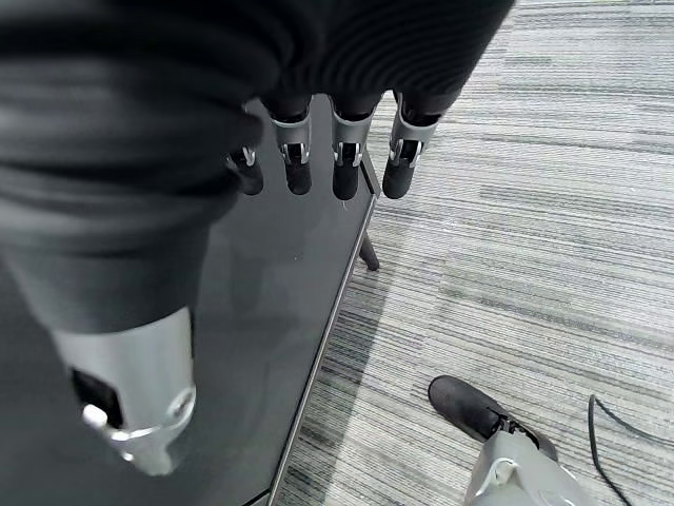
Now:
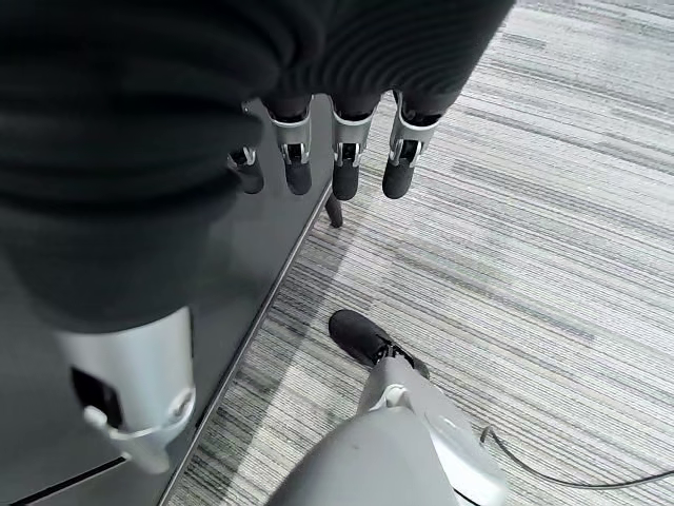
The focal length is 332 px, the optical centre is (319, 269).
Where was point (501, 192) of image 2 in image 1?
[537, 209]
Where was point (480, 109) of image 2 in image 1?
[497, 132]
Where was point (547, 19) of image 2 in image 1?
[548, 35]
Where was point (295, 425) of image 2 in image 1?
[366, 479]
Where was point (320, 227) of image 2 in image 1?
[358, 272]
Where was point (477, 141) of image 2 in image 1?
[500, 164]
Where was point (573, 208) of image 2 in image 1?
[619, 212]
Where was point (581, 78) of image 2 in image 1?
[597, 82]
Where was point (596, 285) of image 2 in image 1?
[664, 290]
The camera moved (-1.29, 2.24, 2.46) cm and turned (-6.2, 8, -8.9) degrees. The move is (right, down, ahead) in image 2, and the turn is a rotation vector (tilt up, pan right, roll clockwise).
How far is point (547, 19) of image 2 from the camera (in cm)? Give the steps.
In image 1: (548, 35)
Lens distortion: small
Without the rotation = (548, 35) rotated by (6.2, -8, 8.9) degrees = (534, 38)
Disparity in y = 38 - 19 = 19 px
Pixels from centre = 38 - 269 = -231 px
Depth = (focal length · move down - pixels from centre · move ahead) / disparity = (332 · 2.24 - (-231) · 2.46) / 19 = (743.68 - (-568.26)) / 19 = 1311.94 / 19 = 69.0 cm
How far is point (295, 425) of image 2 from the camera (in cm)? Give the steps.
In image 1: (366, 479)
Lens distortion: small
Without the rotation = (366, 479) rotated by (6.2, -8, 8.9) degrees = (290, 432)
Disparity in y = 432 - 425 = 7 px, too small to triangulate
Depth by eye ≈ 57.3 cm
